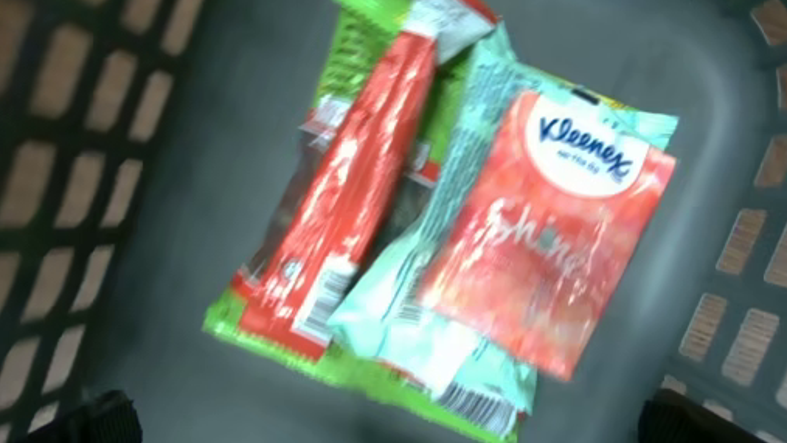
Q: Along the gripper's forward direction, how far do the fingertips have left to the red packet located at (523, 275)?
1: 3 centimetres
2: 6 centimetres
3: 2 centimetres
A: 2: 6 centimetres
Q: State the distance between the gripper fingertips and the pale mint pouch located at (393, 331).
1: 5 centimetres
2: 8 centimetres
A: 2: 8 centimetres
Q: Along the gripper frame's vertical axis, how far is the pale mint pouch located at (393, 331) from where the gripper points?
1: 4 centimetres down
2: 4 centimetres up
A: 1: 4 centimetres down
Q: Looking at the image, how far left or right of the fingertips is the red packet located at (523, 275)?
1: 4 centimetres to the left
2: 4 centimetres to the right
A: 2: 4 centimetres to the right
